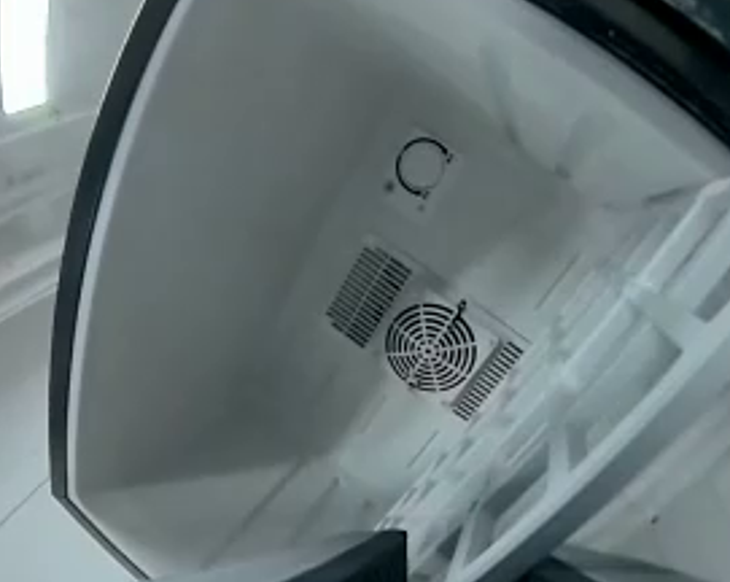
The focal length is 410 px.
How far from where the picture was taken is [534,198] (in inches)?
11.48

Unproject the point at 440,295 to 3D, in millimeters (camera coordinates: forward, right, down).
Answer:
(337, 62, 3)

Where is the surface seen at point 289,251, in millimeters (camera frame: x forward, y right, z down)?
(352, -64, -33)

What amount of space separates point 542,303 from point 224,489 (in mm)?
314

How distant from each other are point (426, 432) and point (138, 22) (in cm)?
35.9

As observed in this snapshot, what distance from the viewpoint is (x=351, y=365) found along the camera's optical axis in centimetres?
38.3

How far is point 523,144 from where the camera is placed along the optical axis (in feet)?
0.861

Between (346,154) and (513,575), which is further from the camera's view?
(346,154)

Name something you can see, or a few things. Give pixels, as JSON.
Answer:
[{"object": "shelf", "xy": [661, 332]}]

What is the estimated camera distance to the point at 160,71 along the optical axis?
155 millimetres

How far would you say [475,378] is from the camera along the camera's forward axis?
1.106ft

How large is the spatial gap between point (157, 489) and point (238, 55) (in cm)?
30.8

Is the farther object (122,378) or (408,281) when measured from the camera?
(408,281)

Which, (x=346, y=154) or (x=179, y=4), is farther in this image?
(x=346, y=154)

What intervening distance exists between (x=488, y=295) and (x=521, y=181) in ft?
0.310

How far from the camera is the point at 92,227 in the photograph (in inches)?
7.29

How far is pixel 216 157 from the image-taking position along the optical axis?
213mm

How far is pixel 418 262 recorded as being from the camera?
1.117ft
